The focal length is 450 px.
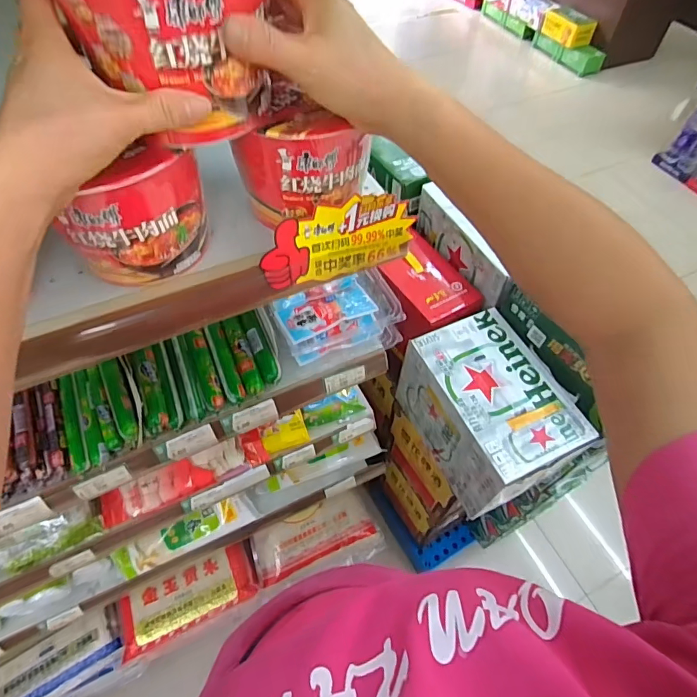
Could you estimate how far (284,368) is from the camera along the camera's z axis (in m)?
0.602

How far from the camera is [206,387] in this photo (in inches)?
22.38

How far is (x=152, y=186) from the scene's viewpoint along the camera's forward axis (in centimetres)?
33.4

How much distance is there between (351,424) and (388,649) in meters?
0.522

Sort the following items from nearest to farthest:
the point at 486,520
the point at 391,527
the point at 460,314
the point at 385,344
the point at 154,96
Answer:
the point at 154,96 < the point at 385,344 < the point at 460,314 < the point at 486,520 < the point at 391,527

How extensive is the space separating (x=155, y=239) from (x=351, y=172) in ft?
0.525

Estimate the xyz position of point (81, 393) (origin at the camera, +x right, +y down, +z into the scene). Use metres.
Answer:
(-0.318, 0.054, 0.541)

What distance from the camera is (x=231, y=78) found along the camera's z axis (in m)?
0.274

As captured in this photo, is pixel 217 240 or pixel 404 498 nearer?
pixel 217 240

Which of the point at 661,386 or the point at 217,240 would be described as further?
the point at 217,240

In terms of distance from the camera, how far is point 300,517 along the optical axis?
1048 millimetres

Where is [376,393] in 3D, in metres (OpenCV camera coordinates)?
(0.068, 0.110, 1.102)

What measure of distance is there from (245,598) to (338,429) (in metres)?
0.475

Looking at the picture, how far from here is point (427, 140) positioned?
29.4 cm

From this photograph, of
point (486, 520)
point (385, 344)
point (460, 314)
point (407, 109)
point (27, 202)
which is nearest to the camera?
point (27, 202)

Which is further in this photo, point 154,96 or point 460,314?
point 460,314

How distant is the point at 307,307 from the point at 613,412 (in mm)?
409

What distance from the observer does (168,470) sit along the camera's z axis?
2.265 ft

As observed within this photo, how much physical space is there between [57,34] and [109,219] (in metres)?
0.102

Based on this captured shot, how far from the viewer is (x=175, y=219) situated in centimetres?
33.3

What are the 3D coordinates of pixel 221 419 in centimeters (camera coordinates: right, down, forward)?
(-15.9, 8.9, 56.7)

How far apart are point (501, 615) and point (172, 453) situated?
0.429 meters

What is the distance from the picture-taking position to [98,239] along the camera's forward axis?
319 millimetres
